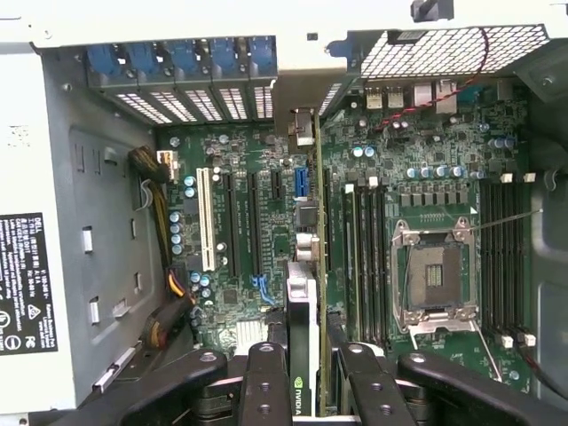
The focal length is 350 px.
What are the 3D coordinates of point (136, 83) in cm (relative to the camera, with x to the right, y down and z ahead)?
(-8.0, -7.3, 19.0)

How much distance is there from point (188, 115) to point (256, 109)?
5.2 centimetres

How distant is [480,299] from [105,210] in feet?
1.038

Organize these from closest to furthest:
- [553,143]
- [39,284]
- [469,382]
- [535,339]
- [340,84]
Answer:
[469,382], [39,284], [340,84], [553,143], [535,339]

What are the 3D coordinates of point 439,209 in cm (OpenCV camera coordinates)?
(13.9, -0.7, 31.0)

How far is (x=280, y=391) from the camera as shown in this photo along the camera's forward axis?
81 mm

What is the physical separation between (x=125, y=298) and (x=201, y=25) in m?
0.170

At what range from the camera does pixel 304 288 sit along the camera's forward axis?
0.447 ft

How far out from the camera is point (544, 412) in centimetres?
7.5

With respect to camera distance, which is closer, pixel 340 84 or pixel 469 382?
pixel 469 382

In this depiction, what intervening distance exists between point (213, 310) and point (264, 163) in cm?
13.6

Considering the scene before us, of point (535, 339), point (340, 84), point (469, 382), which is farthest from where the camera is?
point (535, 339)

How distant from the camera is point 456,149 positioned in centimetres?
30.8

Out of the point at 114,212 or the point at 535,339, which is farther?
the point at 535,339

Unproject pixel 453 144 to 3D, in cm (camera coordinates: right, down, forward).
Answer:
(15.0, -6.5, 30.7)

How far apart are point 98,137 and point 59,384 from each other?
0.428 feet

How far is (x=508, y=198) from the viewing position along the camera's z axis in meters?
0.308

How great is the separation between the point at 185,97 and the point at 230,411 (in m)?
0.182

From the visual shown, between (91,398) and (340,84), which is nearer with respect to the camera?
(91,398)

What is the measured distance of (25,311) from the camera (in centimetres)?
15.8

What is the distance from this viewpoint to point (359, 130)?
30.3 centimetres

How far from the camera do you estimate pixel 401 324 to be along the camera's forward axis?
31.2 cm

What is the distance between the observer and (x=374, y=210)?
30.5 centimetres
